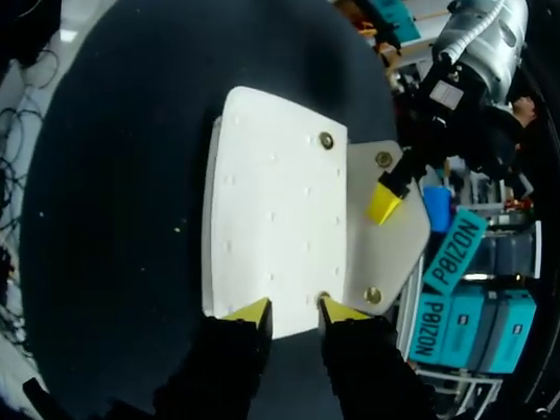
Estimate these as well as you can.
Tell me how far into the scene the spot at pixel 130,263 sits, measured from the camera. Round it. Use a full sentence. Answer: The estimated depth of the spot at pixel 130,263 from the camera is 14 centimetres.
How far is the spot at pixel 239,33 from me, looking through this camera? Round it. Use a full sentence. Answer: Looking through the camera, the spot at pixel 239,33 is about 22 centimetres away.
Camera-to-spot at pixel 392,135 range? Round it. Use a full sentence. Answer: The spot at pixel 392,135 sits 55 centimetres from the camera.
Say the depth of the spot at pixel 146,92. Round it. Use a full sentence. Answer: In this image, the depth of the spot at pixel 146,92 is roughly 15 centimetres.
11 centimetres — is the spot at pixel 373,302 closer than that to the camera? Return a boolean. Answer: false
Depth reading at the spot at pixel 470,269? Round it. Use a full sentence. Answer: Measured from the camera, the spot at pixel 470,269 is 83 centimetres away.
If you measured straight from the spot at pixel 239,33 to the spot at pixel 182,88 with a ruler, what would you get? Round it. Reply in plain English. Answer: Straight-line distance, the spot at pixel 239,33 to the spot at pixel 182,88: 13 centimetres.
